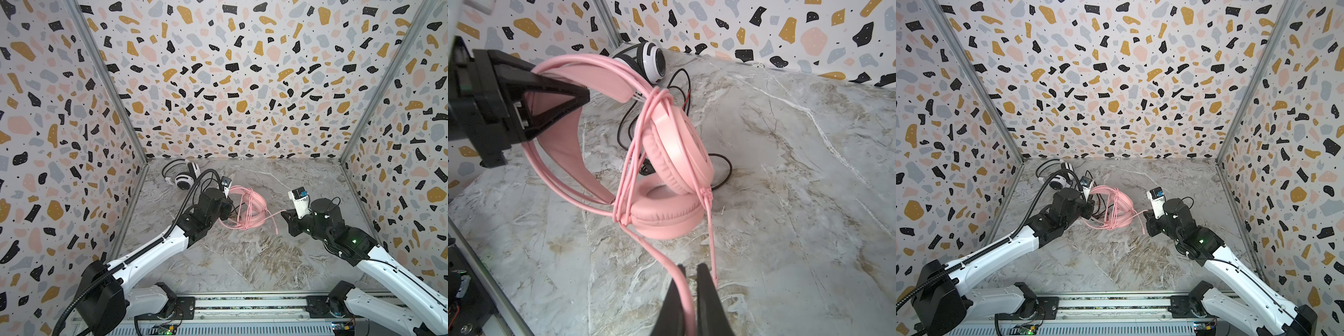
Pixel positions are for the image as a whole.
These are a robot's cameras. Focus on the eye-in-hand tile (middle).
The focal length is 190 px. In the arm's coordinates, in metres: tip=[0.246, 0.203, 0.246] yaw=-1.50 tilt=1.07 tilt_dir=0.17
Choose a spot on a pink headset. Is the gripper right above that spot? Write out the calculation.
Pink headset: at (677, 151)
Where the gripper would land: (718, 293)
Offset right in the image: about -0.018 m
Offset up in the image: about 0.103 m
Image right, in the arm's axes = (cos(yaw), sin(yaw)) = (cos(-1.50), sin(-1.50)) = (0.071, -0.997)
Image up, in the arm's axes = (-sin(yaw), cos(yaw)) = (0.997, 0.071)
Move = offset right * image right + offset up * image up = -0.018 * (0.071, -0.997) + 0.103 * (0.997, 0.071) = (0.101, 0.025) m
Target = tip + move = (0.246, 0.203) + (0.101, 0.025) = (0.347, 0.228) m
Length of the move = sqrt(0.101^2 + 0.025^2) = 0.104 m
Lined up (within 0.02 m)? 0.104 >= 0.02, so no
